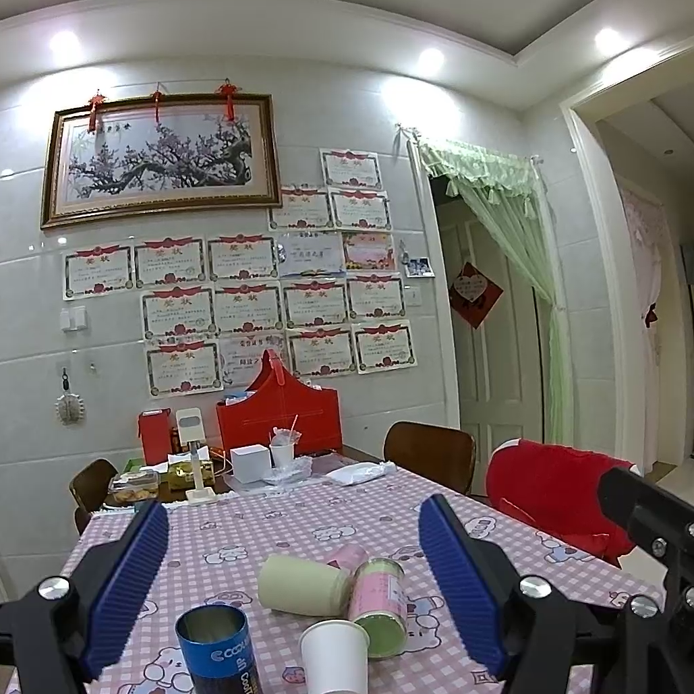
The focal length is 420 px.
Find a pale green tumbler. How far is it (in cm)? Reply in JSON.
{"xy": [302, 584], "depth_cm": 48.7}
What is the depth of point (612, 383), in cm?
181.6
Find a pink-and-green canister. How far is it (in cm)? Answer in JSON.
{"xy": [379, 608], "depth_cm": 40.0}
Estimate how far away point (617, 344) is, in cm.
173.6
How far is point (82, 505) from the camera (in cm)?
94.3
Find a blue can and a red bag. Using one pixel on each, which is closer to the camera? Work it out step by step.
Blue can: at (220, 662), depth ~ 30.2 cm
Red bag: at (280, 416), depth ~ 140.6 cm
Compare the depths: 30.2 < 140.6
Closer to the camera: blue can
